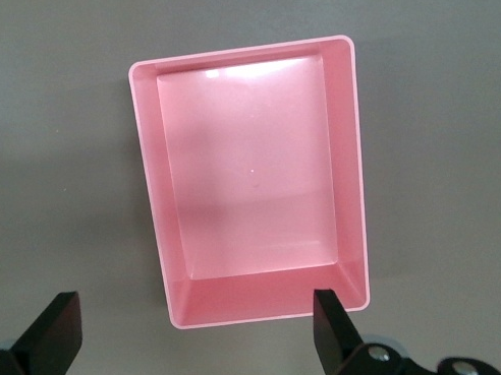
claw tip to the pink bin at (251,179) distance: 378 mm
